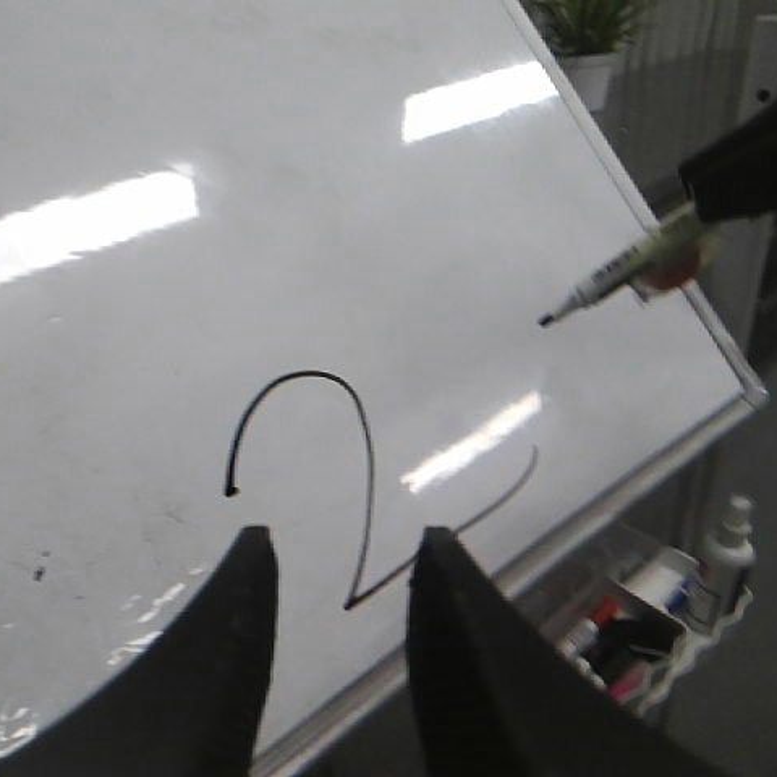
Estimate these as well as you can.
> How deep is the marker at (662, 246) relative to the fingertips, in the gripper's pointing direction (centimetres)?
26.1 centimetres
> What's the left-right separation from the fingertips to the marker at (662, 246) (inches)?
right by 5.8 inches
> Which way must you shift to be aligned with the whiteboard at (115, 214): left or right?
left
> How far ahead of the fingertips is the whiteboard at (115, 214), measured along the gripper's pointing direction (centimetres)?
36.3 centimetres
